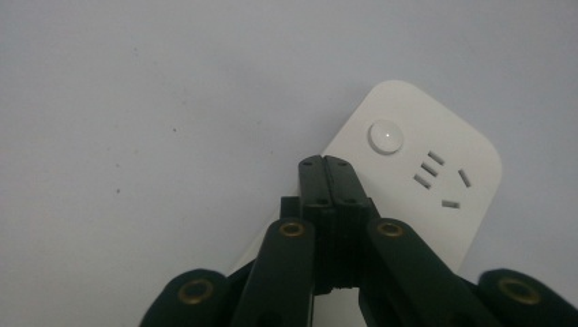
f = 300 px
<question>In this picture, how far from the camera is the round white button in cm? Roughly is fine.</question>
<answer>12 cm</answer>
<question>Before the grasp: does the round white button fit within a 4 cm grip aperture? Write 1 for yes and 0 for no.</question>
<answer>1</answer>
